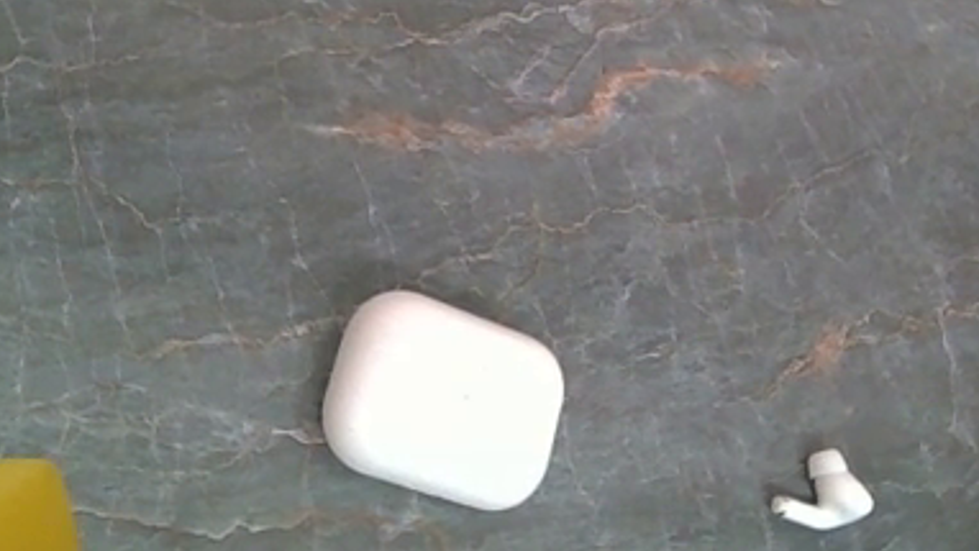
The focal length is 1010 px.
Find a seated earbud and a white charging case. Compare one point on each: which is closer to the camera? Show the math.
Seated earbud: at (844, 501), depth ≈ 30.6 cm
White charging case: at (447, 398), depth ≈ 24.3 cm
Comparison: 24.3 < 30.6
Answer: white charging case
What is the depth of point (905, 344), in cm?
35.9
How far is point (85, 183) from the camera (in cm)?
23.5
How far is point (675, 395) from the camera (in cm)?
30.0
